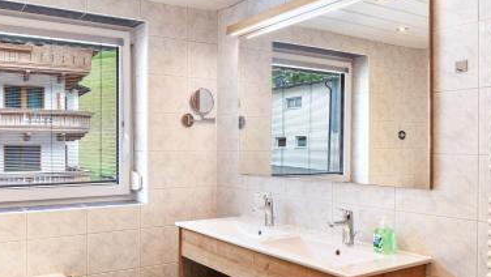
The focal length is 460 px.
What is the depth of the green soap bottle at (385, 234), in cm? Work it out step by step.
Endpoints: (383, 218), (383, 253)
Physical size ≈ 15.1 cm
Size in pixels = 253 - 218 = 35 px
Depth = focal length · physical size / size in pixels = 460 · 15.1 / 35 = 198.5 cm
